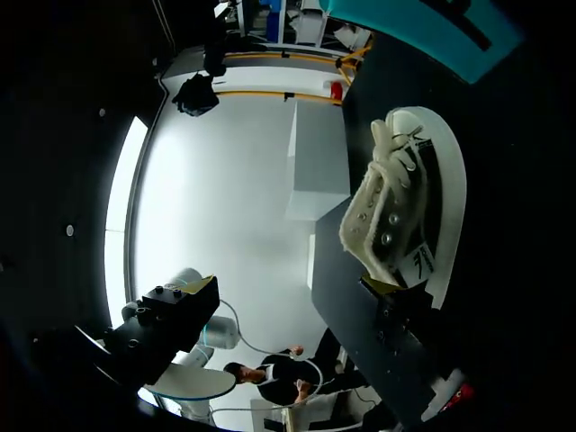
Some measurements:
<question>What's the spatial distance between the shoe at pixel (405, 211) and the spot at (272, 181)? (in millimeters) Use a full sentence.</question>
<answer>The shoe at pixel (405, 211) and the spot at (272, 181) are 1648 millimeters apart.</answer>
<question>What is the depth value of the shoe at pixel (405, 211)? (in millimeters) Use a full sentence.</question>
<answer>The shoe at pixel (405, 211) has a depth from the camera of 140 millimeters.</answer>
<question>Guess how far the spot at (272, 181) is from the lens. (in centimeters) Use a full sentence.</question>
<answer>The spot at (272, 181) lies at roughly 174.0 centimeters from the camera.</answer>
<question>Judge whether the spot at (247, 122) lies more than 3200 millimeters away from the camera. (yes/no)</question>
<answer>No</answer>
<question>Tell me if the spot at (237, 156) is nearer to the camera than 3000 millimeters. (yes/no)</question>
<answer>Yes</answer>
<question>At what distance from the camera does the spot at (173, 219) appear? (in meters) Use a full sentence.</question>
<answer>Measured from the camera, the spot at (173, 219) is 1.647 meters away.</answer>
